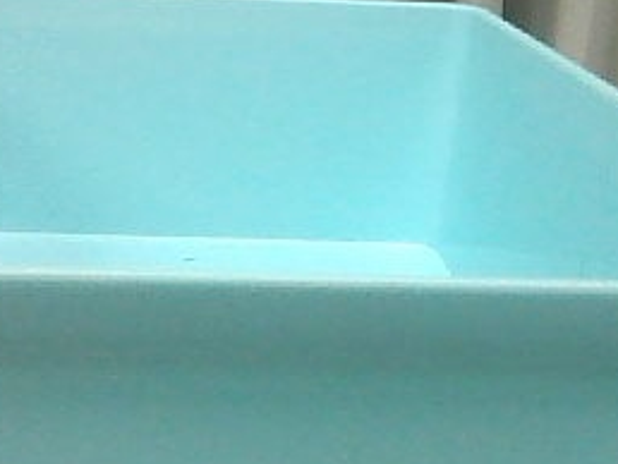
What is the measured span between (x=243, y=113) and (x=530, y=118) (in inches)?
5.29

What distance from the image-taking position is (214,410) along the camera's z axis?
17.5cm

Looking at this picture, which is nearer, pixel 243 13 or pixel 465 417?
pixel 465 417

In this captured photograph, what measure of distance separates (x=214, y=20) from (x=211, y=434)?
1.003 ft

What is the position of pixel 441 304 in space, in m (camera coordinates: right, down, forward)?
(0.019, 0.011, 0.171)

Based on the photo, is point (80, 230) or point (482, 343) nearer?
point (482, 343)

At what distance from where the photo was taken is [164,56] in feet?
1.519

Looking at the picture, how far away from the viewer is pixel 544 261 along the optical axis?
351 mm

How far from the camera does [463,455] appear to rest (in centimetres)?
18.3

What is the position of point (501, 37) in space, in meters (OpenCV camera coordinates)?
(0.068, -0.068, 0.419)

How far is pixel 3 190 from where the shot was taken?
473 mm

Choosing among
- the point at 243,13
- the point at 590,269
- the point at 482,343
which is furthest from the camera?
the point at 243,13

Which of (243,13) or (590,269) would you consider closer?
(590,269)

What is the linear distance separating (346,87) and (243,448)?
30.8cm

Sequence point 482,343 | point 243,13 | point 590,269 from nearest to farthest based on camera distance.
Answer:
point 482,343, point 590,269, point 243,13

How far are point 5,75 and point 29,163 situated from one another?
0.117 feet

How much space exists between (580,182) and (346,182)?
0.549 ft

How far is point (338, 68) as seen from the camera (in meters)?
0.470

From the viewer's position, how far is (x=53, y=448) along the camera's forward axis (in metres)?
0.176

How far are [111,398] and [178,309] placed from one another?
1.8 cm

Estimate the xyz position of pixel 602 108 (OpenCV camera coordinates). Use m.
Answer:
(0.078, -0.033, 0.317)

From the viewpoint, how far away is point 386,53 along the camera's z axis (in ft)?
1.541

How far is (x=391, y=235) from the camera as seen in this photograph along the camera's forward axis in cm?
49.2
